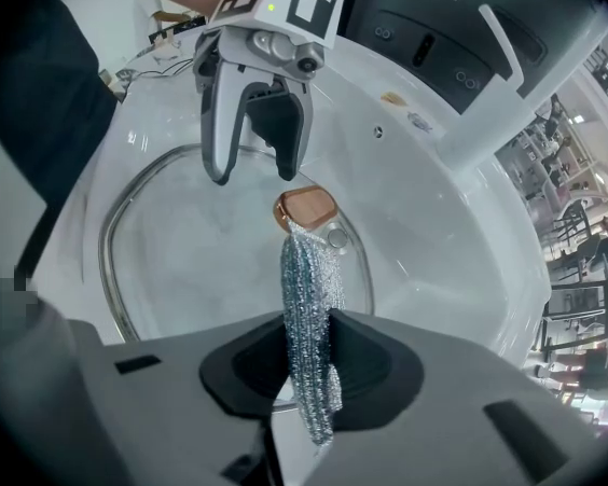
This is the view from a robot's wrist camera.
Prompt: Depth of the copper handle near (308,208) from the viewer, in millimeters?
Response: Somewhere near 138 millimeters.

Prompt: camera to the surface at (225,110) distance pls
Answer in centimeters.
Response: It's roughly 8.9 centimeters from the lens.

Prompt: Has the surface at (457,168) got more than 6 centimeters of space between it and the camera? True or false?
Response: true

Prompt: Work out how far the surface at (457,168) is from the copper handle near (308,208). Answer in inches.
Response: Close to 7.4 inches.

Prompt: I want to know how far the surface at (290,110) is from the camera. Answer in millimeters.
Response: About 143 millimeters.

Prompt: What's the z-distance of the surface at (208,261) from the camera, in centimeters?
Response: Somewhere near 24.4 centimeters.

